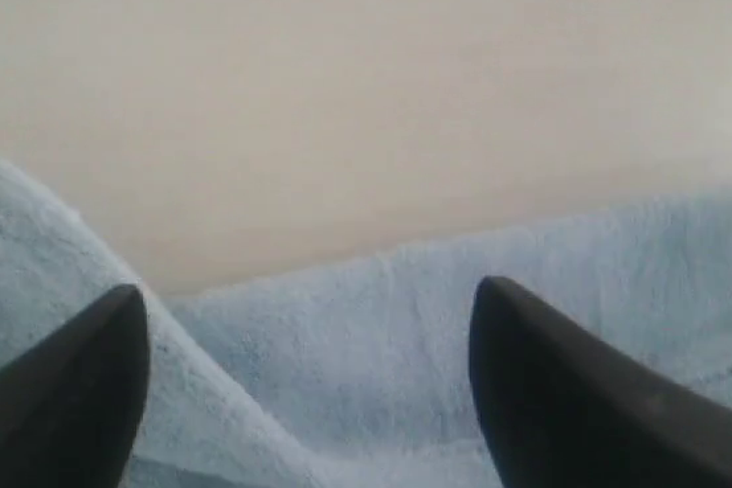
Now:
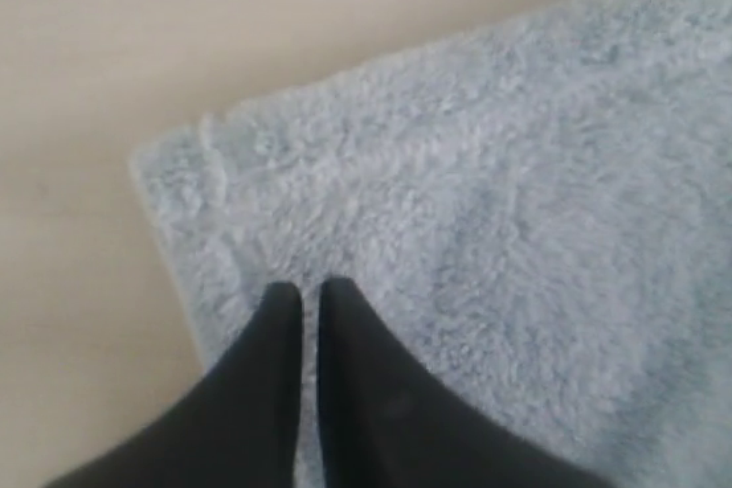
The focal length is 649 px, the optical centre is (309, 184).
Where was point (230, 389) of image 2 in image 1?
on the gripper
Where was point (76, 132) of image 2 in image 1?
out of view
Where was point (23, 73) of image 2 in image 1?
out of view
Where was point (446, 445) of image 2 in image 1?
on the gripper
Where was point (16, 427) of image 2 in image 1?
out of view
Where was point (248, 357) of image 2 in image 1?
on the gripper
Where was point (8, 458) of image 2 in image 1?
out of view
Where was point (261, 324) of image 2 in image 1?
on the gripper
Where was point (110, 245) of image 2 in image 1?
out of view
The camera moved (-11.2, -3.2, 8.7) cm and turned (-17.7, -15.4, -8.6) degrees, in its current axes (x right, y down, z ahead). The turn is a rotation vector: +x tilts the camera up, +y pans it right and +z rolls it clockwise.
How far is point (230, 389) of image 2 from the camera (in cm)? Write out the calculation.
Match in image 1: it moves with the camera, so can't triangulate
Depth by eye ~ 7.8 cm
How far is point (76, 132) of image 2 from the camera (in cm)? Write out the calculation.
Match in image 1: out of view, so can't triangulate
Depth by eye ~ 14.7 cm
